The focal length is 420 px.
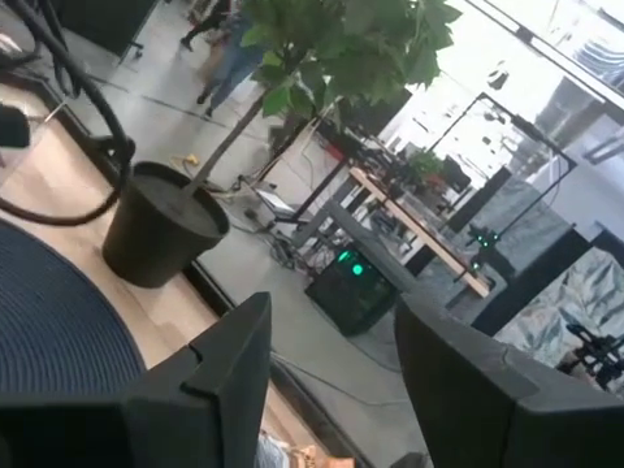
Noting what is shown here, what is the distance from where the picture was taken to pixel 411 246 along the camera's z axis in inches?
119.18

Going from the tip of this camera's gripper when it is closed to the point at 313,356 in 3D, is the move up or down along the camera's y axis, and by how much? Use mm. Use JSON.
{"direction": "down", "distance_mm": 671}

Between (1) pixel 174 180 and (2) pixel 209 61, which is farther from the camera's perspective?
(2) pixel 209 61

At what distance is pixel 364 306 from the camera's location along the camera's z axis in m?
2.85

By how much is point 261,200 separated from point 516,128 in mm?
2090

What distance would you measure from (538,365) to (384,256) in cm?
284.7

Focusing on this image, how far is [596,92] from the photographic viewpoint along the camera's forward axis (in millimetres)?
3148

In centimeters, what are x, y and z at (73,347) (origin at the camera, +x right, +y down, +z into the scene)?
(-19.2, 9.2, 33.0)

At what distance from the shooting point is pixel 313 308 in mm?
2857

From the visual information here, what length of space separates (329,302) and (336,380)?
67.5 cm

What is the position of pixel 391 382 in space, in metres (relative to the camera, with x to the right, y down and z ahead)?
(0.525, 0.983, 2.795)

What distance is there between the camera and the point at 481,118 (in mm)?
3319

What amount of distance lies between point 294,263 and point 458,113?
67.94 inches

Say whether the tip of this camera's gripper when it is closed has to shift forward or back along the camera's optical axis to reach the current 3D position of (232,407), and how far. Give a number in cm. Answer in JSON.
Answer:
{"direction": "back", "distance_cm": 4.5}

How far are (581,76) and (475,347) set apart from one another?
3.77m

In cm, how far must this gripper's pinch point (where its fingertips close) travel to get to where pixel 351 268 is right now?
278.4

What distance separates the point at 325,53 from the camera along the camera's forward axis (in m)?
0.35

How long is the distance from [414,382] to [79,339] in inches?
13.04

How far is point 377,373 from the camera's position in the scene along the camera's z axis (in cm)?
274.8

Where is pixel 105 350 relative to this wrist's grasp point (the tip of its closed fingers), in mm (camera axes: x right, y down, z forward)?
(-181, 80, 240)

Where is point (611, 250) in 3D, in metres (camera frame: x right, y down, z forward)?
(2.308, 0.127, 3.322)

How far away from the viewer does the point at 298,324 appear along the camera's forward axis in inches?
99.80

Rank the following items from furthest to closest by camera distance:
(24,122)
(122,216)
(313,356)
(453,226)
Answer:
(453,226)
(313,356)
(122,216)
(24,122)

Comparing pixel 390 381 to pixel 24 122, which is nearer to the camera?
pixel 24 122

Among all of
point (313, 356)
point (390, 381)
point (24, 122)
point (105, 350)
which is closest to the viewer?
point (24, 122)

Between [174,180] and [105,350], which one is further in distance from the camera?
[174,180]

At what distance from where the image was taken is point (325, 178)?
3474mm
